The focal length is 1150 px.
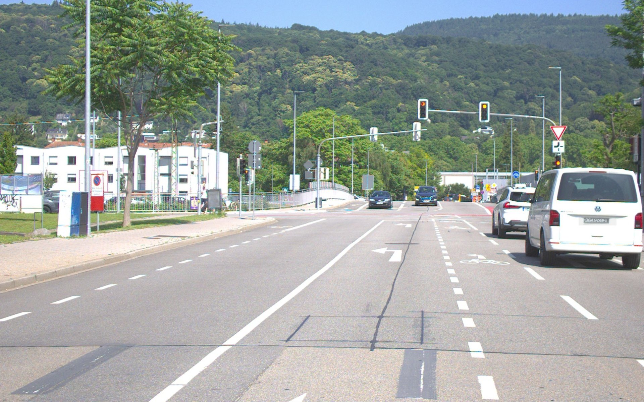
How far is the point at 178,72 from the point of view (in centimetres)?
3824

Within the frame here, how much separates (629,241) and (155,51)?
20.2 meters

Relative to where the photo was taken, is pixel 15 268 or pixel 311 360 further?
pixel 15 268

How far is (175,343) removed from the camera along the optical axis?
1112cm

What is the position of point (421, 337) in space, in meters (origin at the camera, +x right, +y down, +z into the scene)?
(1.01, 1.40, 11.45)

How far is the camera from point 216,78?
3993 centimetres

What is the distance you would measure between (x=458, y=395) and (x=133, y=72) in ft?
99.0

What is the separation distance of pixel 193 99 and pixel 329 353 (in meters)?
29.1

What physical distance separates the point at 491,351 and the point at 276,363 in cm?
218

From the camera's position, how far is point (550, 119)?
58.2m

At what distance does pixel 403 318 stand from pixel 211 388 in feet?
15.6

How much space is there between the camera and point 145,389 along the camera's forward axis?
8649 mm

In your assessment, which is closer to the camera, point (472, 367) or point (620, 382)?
point (620, 382)

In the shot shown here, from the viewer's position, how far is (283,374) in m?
9.22

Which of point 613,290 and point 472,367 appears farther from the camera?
point 613,290

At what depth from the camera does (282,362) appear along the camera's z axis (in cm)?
985

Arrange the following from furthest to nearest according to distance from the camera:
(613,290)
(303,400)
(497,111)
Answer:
(497,111) → (613,290) → (303,400)

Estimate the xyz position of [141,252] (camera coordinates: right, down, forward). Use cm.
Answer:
(-387, 120, 2488)

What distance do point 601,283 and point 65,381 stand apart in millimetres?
11626

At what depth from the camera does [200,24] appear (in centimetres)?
3853

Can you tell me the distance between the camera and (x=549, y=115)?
58534mm

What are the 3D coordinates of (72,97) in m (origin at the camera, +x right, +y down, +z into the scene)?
(-8.31, -3.32, 38.59)

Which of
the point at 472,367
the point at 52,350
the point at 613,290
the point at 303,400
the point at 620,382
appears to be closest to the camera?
the point at 303,400
